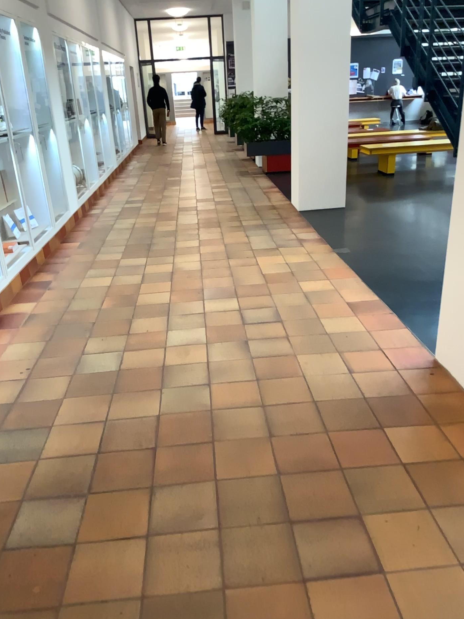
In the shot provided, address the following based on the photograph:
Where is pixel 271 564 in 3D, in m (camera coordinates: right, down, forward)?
(0.13, 0.82, 1.72)

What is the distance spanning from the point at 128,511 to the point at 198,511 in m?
0.26

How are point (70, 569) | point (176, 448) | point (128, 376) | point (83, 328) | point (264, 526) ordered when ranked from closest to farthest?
point (70, 569)
point (264, 526)
point (176, 448)
point (128, 376)
point (83, 328)

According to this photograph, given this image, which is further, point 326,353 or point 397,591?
point 326,353

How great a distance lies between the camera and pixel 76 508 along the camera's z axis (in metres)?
2.01

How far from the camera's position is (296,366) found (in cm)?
293

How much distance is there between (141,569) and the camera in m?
1.73

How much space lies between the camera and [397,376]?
2.77 m

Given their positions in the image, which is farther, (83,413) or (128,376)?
(128,376)

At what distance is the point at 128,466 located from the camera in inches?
87.2

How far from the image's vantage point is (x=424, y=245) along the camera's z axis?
470cm

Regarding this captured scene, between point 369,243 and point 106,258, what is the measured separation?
2419 mm

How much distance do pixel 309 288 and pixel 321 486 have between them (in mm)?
2117

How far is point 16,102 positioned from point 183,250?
191 centimetres

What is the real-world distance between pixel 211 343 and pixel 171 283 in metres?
1.14

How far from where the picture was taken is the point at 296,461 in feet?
7.17

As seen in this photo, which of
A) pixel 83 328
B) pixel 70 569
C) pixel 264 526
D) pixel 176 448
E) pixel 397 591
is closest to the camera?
pixel 397 591

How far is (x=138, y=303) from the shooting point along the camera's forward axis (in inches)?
153

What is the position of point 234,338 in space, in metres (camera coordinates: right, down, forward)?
(0.01, 0.18, 3.28)

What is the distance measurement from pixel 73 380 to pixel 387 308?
6.75 ft

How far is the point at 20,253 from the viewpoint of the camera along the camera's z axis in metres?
4.56

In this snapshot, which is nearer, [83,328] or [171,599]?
[171,599]

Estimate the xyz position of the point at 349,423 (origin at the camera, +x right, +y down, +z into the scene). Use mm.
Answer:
(531, 516, 2408)
